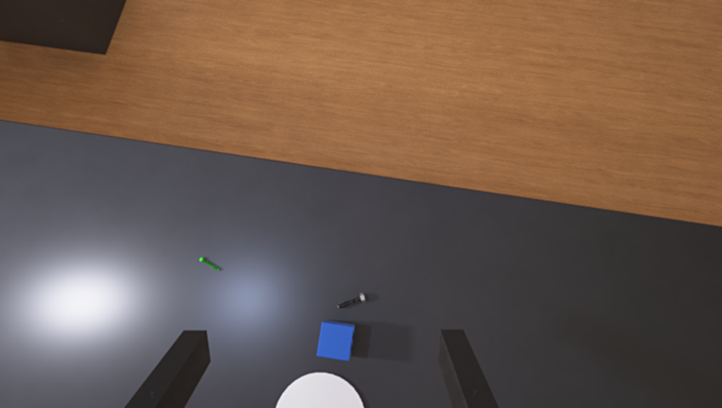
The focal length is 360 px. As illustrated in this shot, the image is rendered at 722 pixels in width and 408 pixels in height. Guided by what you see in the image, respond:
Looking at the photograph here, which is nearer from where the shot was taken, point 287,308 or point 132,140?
point 287,308

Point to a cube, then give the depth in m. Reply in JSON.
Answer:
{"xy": [335, 340], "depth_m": 0.386}

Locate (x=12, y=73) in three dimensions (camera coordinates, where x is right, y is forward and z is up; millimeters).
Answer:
(-1219, 1275, 457)

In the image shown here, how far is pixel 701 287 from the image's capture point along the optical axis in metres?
0.428

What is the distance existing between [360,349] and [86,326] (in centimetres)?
32.1

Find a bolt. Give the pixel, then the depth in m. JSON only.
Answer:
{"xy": [352, 301], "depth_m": 0.423}

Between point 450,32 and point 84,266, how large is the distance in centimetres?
127.1

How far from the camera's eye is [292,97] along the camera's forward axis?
1.238 metres

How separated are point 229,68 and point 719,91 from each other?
1.663 meters

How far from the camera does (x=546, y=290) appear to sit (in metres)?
0.429

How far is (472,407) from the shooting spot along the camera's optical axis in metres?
0.103

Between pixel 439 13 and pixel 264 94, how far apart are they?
69.3 centimetres

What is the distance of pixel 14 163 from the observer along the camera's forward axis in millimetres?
477

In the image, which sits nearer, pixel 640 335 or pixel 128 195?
pixel 640 335

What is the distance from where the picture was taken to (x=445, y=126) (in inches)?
47.43

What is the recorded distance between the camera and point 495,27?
1295mm

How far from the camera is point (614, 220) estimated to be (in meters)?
0.449

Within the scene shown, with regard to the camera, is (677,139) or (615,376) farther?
(677,139)

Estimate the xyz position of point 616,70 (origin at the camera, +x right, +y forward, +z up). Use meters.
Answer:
(0.875, 1.247, 0.458)
